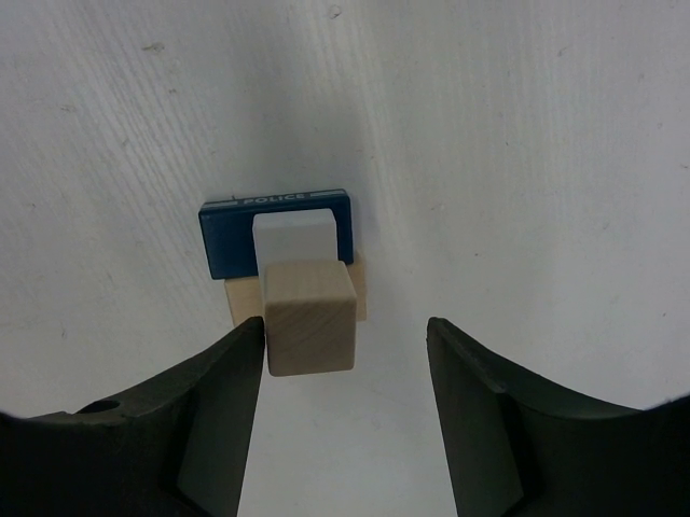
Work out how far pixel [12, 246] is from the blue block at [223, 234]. 3.4 in
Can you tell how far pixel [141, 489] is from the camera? 2.4 in
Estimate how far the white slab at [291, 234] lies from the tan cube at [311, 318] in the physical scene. 1.5 in
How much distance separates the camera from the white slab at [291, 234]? 6.1 in
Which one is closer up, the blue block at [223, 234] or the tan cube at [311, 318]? the tan cube
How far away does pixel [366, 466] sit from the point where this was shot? 10.1 in
